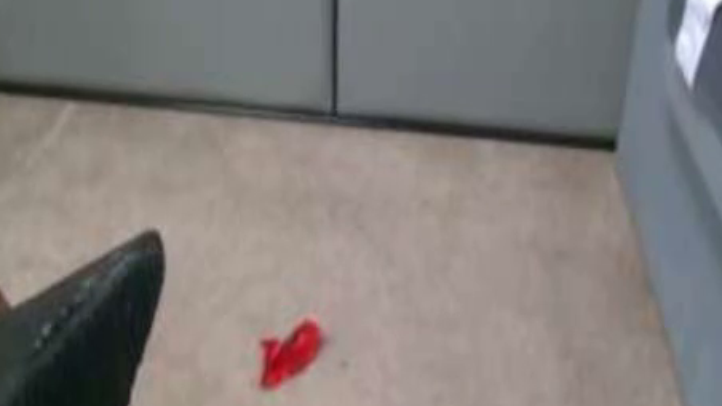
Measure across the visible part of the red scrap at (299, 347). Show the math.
Real size ~ 6.3 cm
Endpoints: (263, 366), (321, 337)
Apparent size = sqrt((321 - 263)**2 + (366 - 337)**2) = 65 px
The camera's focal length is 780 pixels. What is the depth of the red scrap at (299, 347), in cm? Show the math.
Depth = focal length * real size / apparent size = 780 * 6.3 / 65 = 75.6 cm
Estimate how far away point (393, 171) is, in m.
1.09
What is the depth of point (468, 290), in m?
0.92
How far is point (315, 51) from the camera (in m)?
1.16
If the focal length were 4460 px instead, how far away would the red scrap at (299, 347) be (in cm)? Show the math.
Depth = focal length * real size / apparent size = 4460 * 6.3 / 65 = 432.3 cm
